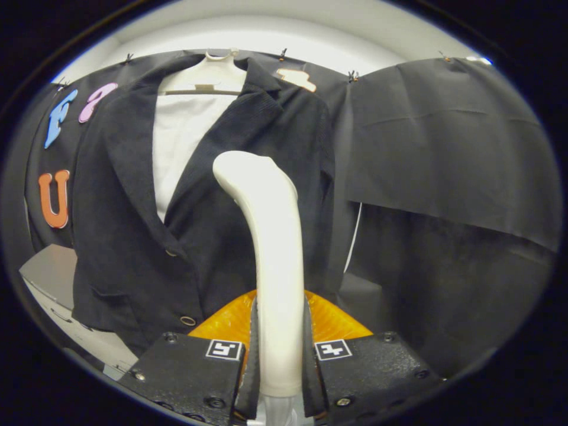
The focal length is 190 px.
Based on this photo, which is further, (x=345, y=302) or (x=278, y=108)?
(x=345, y=302)

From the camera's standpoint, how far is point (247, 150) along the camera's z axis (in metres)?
0.206

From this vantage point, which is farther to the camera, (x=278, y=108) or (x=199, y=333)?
(x=278, y=108)

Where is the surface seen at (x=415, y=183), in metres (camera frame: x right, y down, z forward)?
(0.410, -0.106, 0.483)

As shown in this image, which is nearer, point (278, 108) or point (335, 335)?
point (335, 335)

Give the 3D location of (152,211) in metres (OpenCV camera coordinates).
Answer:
(-0.137, -0.002, 0.165)

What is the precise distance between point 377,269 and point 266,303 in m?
0.766

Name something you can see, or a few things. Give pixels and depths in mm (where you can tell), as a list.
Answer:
- white shirt [181,141]: 184 mm
- hanger [207,77]
- jacket [184,195]: 185 mm
- garment steamer [271,248]: 117 mm

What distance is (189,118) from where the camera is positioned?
7.31 inches

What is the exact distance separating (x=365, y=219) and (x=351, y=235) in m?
0.104

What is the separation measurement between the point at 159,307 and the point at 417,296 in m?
0.750

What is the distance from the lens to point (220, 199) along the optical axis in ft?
0.660

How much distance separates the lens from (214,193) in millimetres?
198

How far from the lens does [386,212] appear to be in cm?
67.9

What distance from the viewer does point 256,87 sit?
0.636 ft

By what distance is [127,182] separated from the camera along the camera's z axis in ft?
0.465

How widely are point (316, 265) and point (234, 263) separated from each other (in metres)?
0.120

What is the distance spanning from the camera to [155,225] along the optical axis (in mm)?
165
